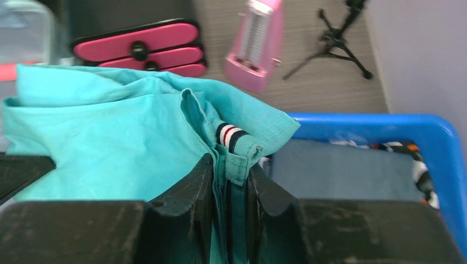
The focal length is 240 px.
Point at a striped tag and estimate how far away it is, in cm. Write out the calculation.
Location: (229, 133)
Opposite edges: (222, 145), (236, 126)
Apparent span = √((236 − 222)² + (145 − 126)²) = 24 px
True span ≈ 1.3 cm
Depth = focal length × true span ÷ apparent span = 240 × 1.3 ÷ 24 = 13.0 cm
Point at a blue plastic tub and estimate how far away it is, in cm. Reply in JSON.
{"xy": [375, 128], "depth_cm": 38.9}
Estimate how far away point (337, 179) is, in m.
0.400
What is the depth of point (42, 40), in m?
0.480
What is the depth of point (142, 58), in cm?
36.1
